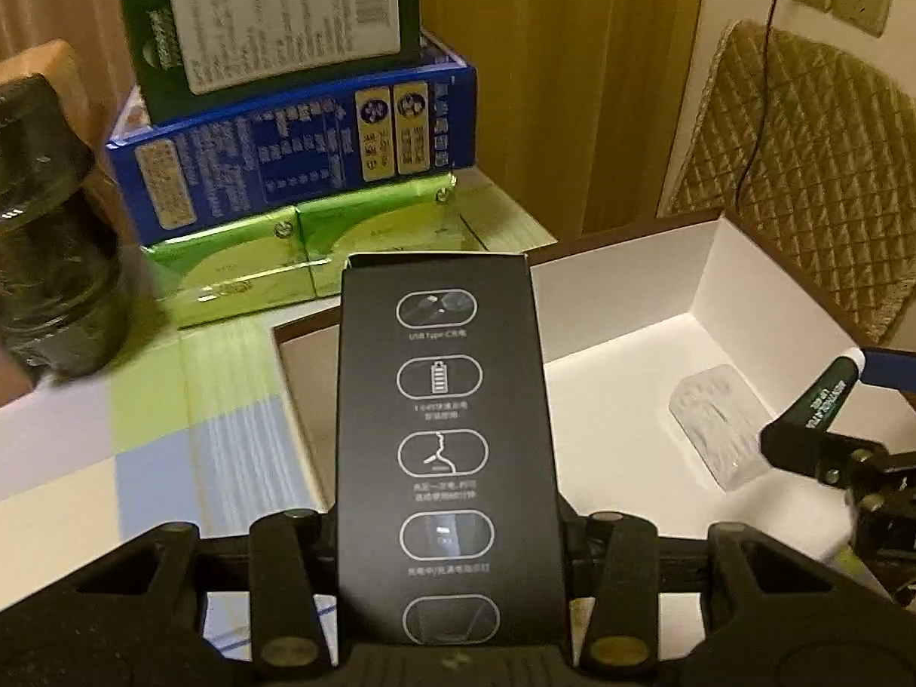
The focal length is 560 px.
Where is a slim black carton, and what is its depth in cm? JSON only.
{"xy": [441, 440], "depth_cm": 10.8}
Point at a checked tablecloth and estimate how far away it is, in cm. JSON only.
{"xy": [52, 477], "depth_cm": 35.0}
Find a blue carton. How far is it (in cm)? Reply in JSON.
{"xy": [292, 153], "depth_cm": 37.8}
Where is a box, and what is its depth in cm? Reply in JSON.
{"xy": [715, 297], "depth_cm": 42.7}
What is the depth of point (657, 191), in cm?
95.0
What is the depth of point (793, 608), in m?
0.061
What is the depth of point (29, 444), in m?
0.368
